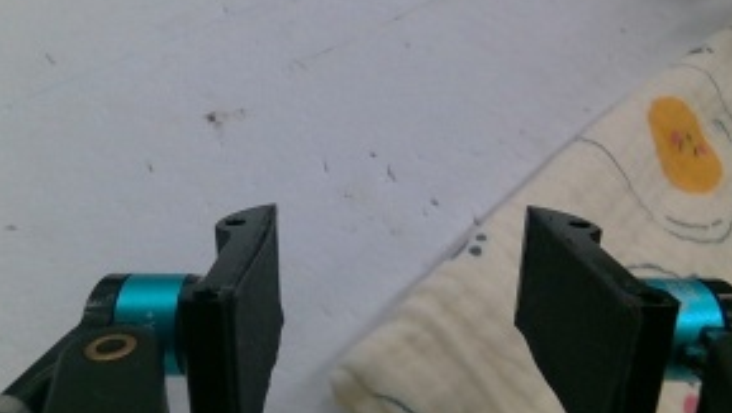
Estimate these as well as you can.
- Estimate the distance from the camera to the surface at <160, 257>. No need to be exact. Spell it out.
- fourteen centimetres
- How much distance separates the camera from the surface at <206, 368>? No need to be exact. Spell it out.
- seven centimetres
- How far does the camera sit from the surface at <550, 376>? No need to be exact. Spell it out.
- nine centimetres
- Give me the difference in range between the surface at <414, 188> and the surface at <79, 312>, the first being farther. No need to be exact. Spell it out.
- five centimetres
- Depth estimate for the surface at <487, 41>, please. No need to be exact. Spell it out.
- twenty-four centimetres
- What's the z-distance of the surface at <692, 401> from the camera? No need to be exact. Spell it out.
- fifteen centimetres
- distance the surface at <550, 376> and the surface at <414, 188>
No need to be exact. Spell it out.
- nine centimetres
